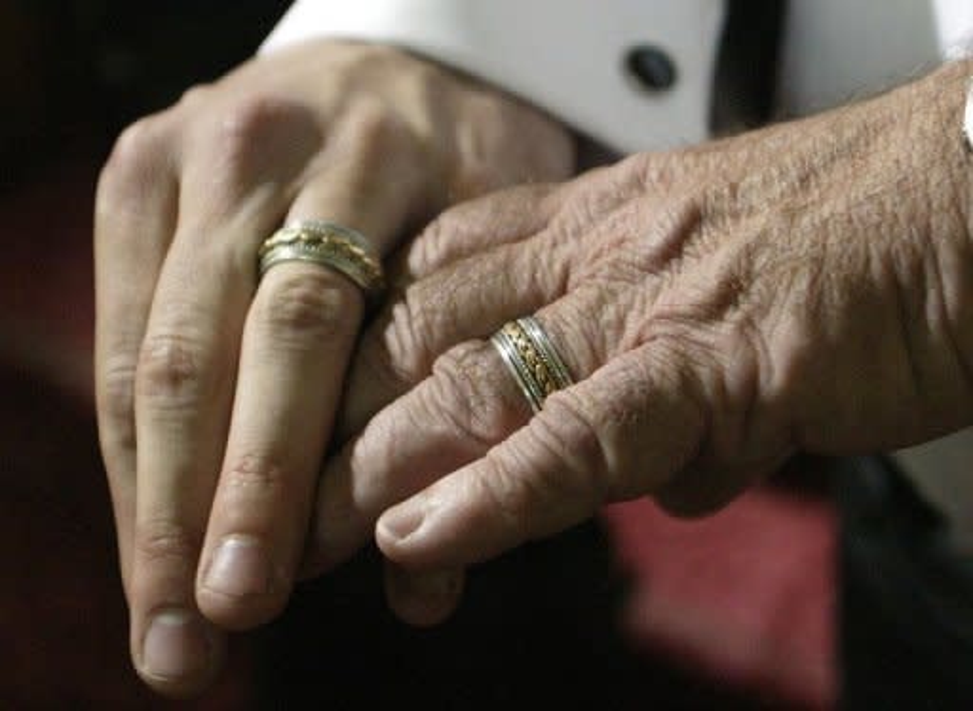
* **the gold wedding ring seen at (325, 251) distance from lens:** 34.4 centimeters
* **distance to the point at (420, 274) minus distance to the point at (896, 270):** 4.7 centimeters
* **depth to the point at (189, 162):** 36.7 centimeters
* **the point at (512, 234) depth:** 34.3 centimeters
